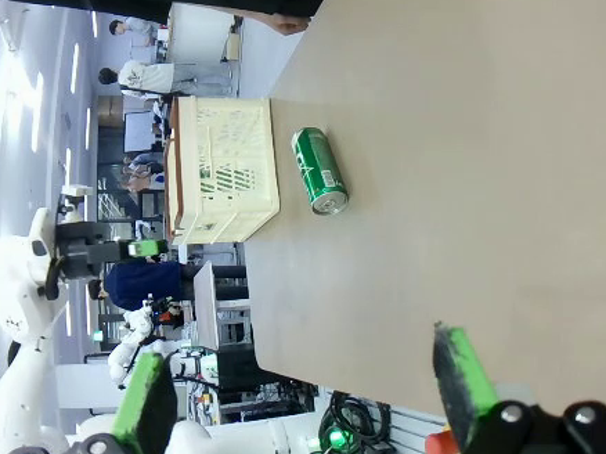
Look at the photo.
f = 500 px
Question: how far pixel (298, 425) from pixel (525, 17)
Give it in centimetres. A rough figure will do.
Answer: 95 cm.

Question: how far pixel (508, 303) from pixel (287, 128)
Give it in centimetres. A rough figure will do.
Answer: 63 cm.

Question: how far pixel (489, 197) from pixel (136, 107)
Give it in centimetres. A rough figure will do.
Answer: 531 cm.

